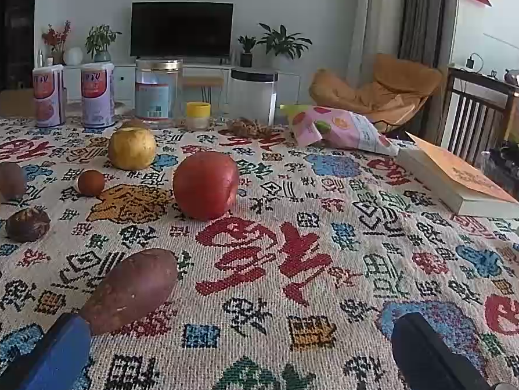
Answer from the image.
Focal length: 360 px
Operator: Suppose the sweet potato near (132,289) and the book near (460,178) swapped spots. In the image, which side of the book near (460,178) would the sweet potato near (132,289) then be on: left or right?
Robot: right
Operator: To keep the book near (460,178) from colliding with the red apple near (205,185), which sideways direction in the image should it not be moved, left or right?
Robot: left
Operator: Using a camera frame where z increases straight out from the lens, is the z value of the book near (460,178) larger than that of the sweet potato near (132,289)?
Robot: yes
Operator: If a radar at the camera scanned the scene, which of the red apple near (205,185) or the sweet potato near (132,289) would give the shorter echo delay?
Robot: the sweet potato
